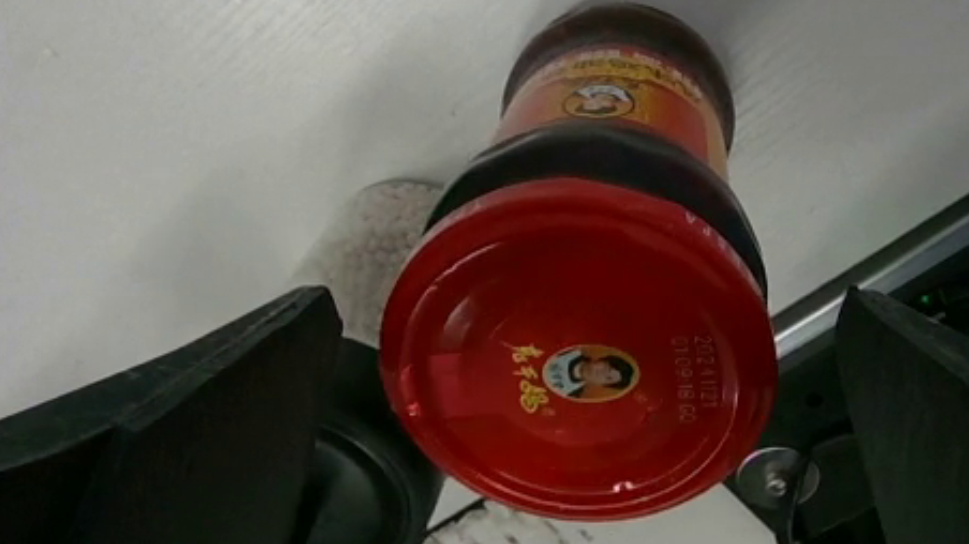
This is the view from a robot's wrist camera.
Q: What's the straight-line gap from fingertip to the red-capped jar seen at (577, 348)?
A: 0.6 inches
